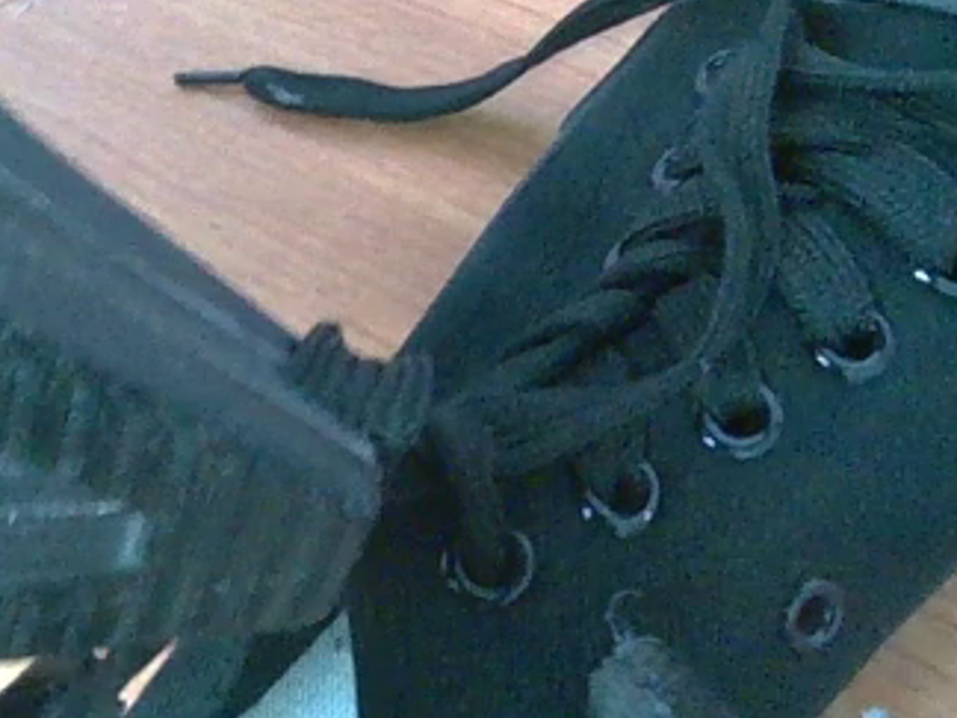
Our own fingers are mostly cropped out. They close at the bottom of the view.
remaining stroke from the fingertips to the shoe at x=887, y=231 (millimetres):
54
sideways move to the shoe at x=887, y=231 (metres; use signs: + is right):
0.062
